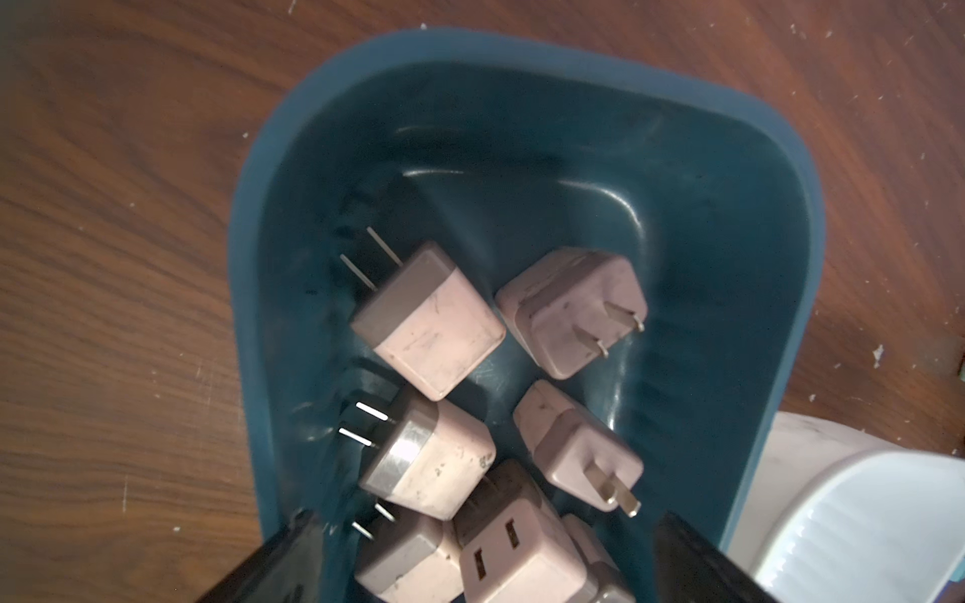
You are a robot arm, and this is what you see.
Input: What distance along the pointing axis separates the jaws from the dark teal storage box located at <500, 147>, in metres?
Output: 0.072
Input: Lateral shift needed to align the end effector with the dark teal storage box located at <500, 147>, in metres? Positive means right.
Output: 0.007
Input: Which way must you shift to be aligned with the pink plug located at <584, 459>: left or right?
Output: right
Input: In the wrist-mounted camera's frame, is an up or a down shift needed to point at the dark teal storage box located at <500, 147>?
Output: up
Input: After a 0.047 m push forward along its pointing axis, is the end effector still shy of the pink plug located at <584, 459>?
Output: No.
